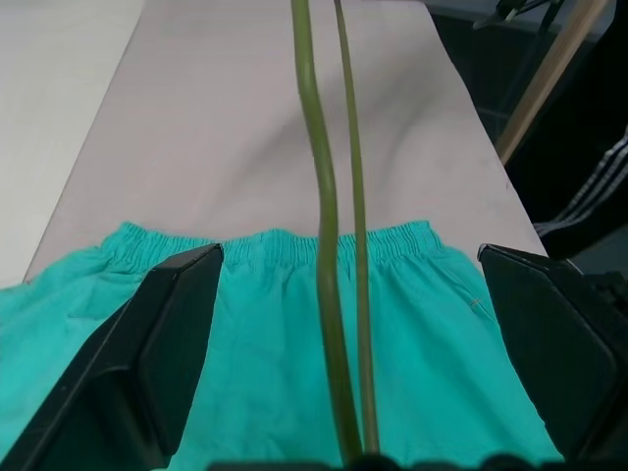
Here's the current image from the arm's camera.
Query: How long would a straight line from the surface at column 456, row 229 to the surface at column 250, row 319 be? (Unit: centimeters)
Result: 18.1 centimeters
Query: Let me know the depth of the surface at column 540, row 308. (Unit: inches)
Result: 3.1 inches
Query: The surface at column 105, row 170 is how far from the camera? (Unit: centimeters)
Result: 32.7 centimeters
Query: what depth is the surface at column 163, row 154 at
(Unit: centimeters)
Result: 34.2 centimeters
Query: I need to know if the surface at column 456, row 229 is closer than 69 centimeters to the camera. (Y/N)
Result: Y
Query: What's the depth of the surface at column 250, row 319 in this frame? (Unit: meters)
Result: 0.229 meters
